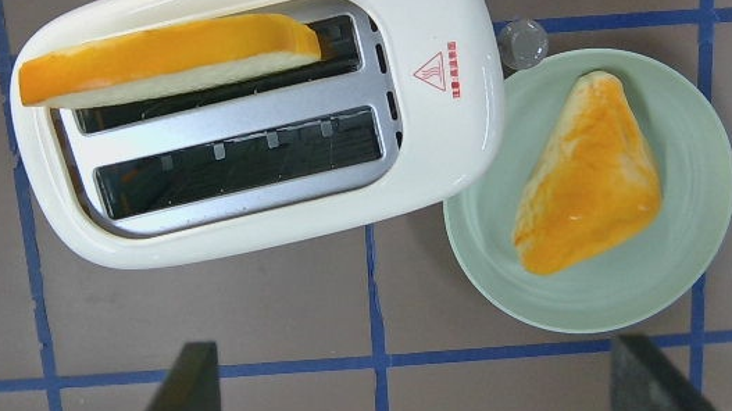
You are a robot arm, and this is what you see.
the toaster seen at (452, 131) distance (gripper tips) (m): 0.142
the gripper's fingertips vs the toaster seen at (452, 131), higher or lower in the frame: lower
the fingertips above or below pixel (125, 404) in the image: above
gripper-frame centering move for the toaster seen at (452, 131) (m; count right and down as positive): (0.028, -0.037)
